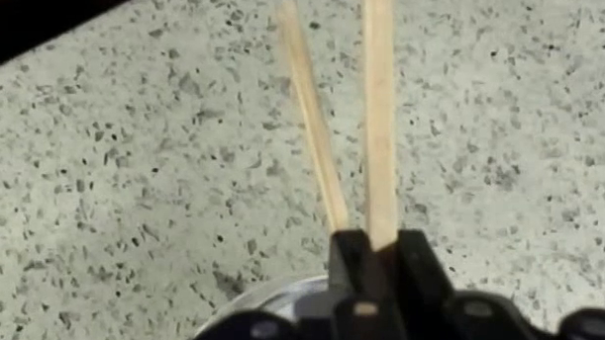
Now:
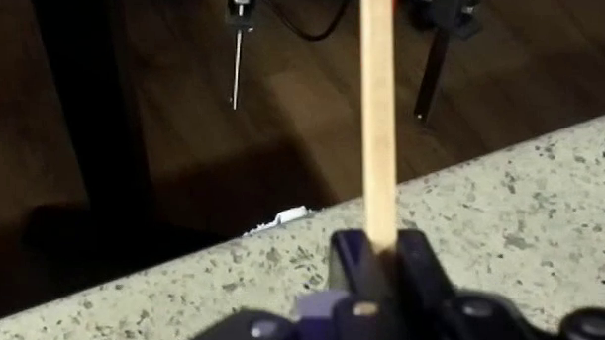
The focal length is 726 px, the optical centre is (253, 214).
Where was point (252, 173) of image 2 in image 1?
out of view
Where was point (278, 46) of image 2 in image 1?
out of view
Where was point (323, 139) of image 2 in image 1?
out of view
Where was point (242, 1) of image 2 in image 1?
out of view
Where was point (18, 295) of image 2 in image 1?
out of view
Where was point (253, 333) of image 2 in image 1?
on the gripper
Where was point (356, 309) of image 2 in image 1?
on the gripper
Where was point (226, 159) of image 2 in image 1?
out of view
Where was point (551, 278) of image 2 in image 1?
out of view
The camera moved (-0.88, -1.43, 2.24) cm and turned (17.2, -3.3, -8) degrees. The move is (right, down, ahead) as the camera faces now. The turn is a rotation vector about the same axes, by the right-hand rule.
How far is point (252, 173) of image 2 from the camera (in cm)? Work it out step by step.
Same point in image 1: out of view, so can't triangulate
Depth by eye ≈ 136.6 cm
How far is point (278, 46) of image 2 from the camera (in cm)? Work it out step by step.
Same point in image 1: out of view, so can't triangulate
Depth by eye ≈ 155.2 cm
